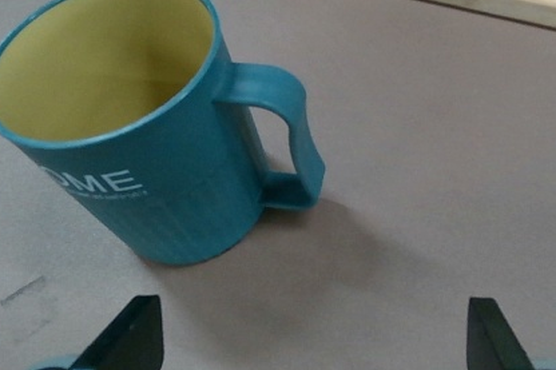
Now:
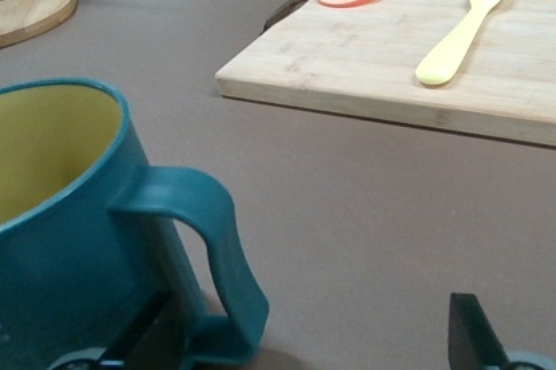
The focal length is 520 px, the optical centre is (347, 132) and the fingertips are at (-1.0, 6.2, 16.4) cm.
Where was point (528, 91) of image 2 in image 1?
out of view
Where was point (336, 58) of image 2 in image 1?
out of view
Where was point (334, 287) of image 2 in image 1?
[373, 151]
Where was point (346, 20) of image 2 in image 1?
out of view
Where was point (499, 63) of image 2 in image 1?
out of view
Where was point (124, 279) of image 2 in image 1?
[222, 151]
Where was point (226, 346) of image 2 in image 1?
[290, 197]
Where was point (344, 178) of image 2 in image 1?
[379, 54]
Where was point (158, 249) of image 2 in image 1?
[242, 126]
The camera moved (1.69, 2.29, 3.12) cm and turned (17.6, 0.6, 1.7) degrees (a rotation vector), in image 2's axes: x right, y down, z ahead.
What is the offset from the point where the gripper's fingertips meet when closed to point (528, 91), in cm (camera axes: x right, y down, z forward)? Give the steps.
Same point in image 1: out of view, so can't triangulate
Depth ≈ 28.0 cm
Right of the camera = (x - centre x) · depth / focal length = (528 - 347) · 28.0 / 520 = 9.7 cm
Down from the camera = (y - centre y) · depth / focal length = (91 - 132) · 28.0 / 520 = -2.2 cm
Offset = (right, down, depth) - fingertips = (9.7, -2.2, 28.0) - (-1.0, 6.2, 16.4) = (10.7, -8.4, 11.6) cm
Between the fingers? no
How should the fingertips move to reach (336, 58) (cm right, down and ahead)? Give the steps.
Same point in image 1: out of view, so can't triangulate
Depth ≈ 33.8 cm
Right of the camera = (x - centre x) · depth / focal length = (336 - 347) · 33.8 / 520 = -0.7 cm
Down from the camera = (y - centre y) · depth / focal length = (58 - 132) · 33.8 / 520 = -4.8 cm
Offset = (right, down, depth) - fingertips = (-0.7, -4.8, 33.8) - (-1.0, 6.2, 16.4) = (0.3, -11.0, 17.4) cm
Between the fingers? no
